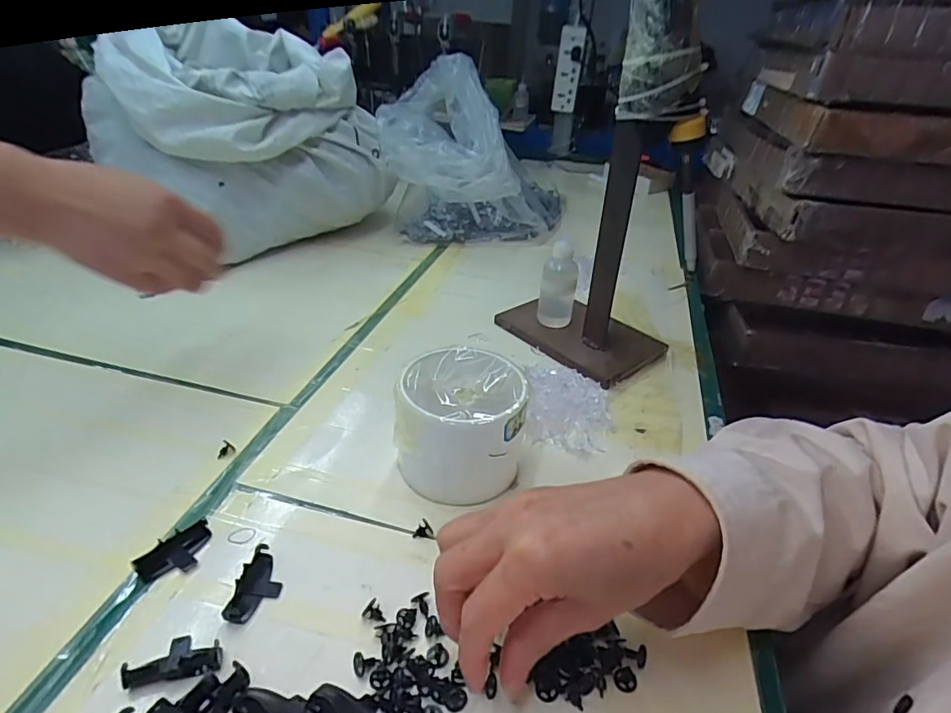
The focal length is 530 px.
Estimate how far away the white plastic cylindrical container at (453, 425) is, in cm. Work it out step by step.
Edge pixels: (461, 346), (461, 506)
Physical span ≈ 11.0 cm
Apparent span = 506 - 346 = 160 px
Depth = focal length × physical span / apparent span = 530 × 11.0 / 160 = 36.4 cm
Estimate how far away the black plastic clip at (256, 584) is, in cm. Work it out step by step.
Edge pixels: (268, 546), (228, 622)
Physical span ≈ 4.7 cm
Apparent span = √((268 - 228)² + (622 - 546)²) = 86 px
Depth = focal length × physical span / apparent span = 530 × 4.7 / 86 = 29.0 cm
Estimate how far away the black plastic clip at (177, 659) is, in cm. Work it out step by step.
Edge pixels: (120, 670), (222, 649)
Physical span ≈ 5.1 cm
Apparent span = √((222 - 120)² + (670 - 649)²) = 104 px
Depth = focal length × physical span / apparent span = 530 × 5.1 / 104 = 26.0 cm
